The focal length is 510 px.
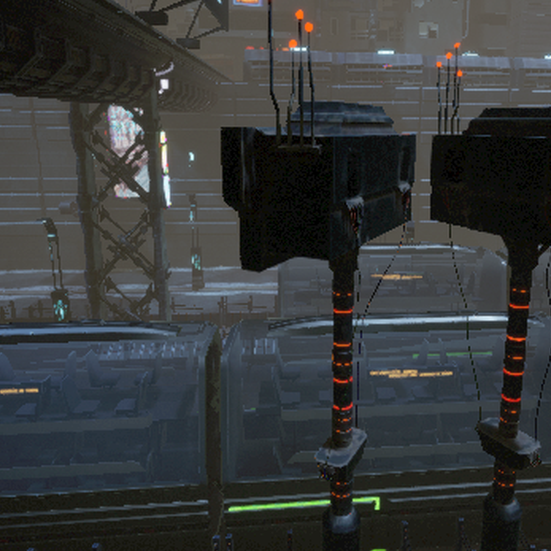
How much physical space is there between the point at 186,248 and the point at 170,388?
903 inches

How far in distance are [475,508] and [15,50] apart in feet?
44.4

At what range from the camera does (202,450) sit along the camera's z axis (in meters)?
11.2

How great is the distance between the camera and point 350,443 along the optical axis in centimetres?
716

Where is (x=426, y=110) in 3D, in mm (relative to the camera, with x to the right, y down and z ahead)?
(9928, -10858, 31364)

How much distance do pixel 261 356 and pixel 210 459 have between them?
9.60 meters

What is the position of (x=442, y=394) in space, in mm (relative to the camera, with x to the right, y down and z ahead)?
(4086, 2861, 12070)

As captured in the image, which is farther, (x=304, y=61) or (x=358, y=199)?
(x=304, y=61)

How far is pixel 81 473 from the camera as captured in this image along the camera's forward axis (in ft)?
38.1

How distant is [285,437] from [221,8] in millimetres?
14635

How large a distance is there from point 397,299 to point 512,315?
10748mm

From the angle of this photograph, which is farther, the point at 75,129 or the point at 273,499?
the point at 75,129

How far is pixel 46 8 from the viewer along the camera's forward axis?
34.8 feet

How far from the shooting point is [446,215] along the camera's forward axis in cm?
684

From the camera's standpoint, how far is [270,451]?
13397 millimetres

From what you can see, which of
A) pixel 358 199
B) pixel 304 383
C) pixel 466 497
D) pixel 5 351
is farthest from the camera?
pixel 5 351

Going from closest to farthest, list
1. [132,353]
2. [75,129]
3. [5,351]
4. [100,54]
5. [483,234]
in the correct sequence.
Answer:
[100,54]
[75,129]
[132,353]
[5,351]
[483,234]

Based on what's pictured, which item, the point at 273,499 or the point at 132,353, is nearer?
the point at 273,499

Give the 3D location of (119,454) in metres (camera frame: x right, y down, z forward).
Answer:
(-3.53, 4.18, 13.28)

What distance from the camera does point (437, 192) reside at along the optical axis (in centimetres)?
694

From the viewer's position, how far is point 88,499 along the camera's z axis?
37.9ft

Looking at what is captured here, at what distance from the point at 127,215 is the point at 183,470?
24281 millimetres

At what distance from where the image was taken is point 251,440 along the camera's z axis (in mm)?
13916
